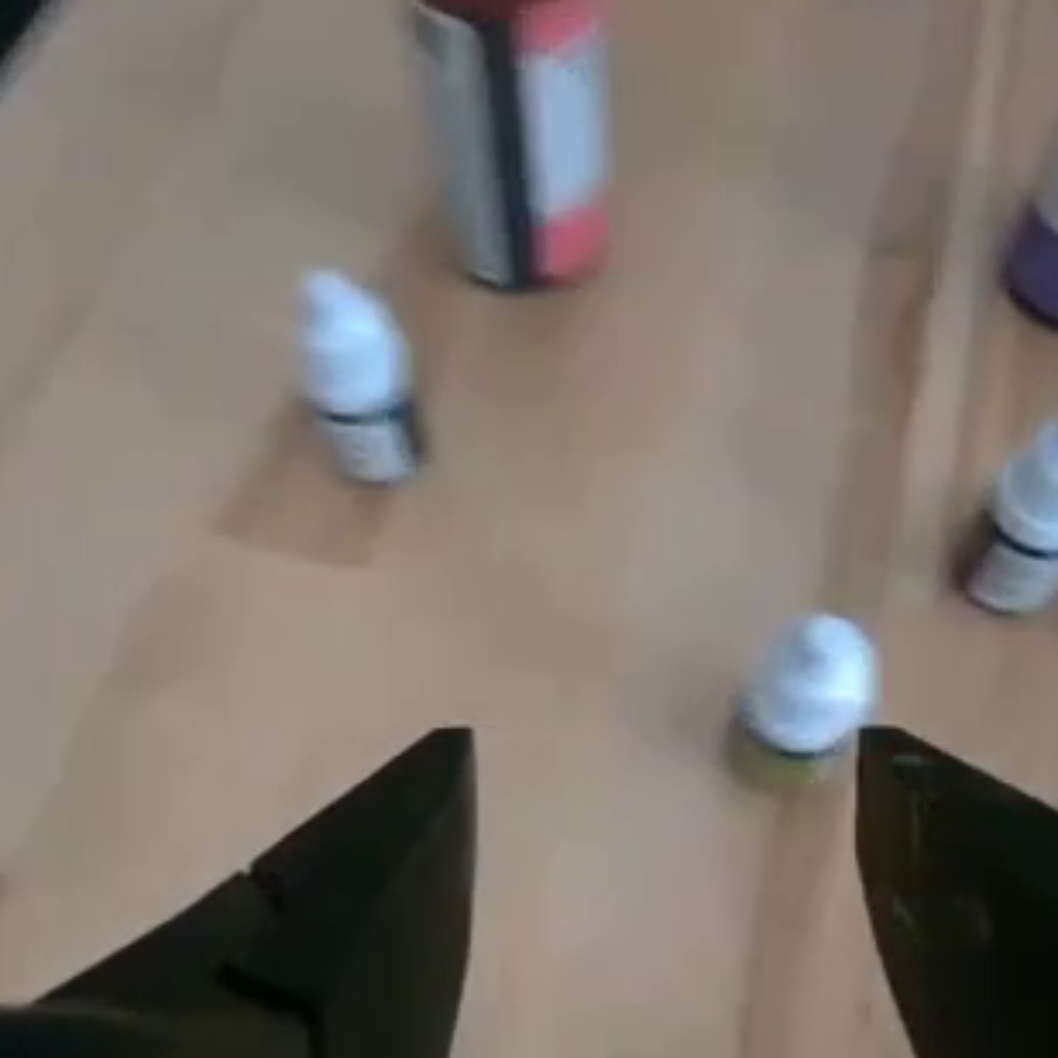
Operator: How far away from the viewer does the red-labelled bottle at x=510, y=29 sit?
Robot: 18 centimeters
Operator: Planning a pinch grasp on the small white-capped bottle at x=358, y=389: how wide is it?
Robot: 2 centimeters
